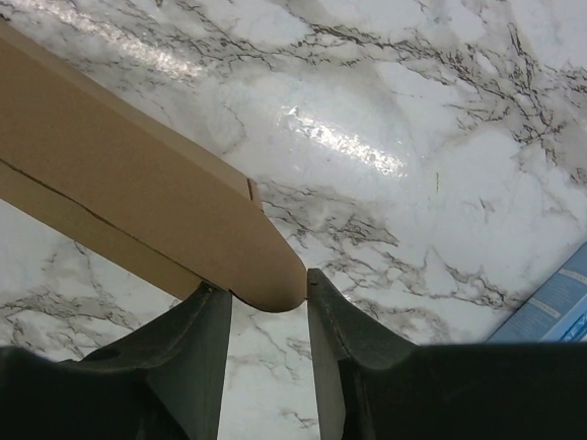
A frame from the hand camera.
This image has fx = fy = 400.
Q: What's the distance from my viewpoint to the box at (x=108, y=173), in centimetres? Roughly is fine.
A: The box at (x=108, y=173) sits about 13 centimetres away.
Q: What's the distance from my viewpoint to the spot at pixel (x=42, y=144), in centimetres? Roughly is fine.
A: The spot at pixel (x=42, y=144) sits about 13 centimetres away.
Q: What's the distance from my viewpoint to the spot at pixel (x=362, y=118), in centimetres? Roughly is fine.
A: The spot at pixel (x=362, y=118) sits about 25 centimetres away.
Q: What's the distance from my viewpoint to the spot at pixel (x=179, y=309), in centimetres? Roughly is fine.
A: The spot at pixel (x=179, y=309) sits about 10 centimetres away.
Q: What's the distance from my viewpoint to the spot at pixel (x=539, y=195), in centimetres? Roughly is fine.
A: The spot at pixel (x=539, y=195) sits about 28 centimetres away.
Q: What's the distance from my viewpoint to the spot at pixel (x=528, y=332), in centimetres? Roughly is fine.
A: The spot at pixel (x=528, y=332) sits about 28 centimetres away.
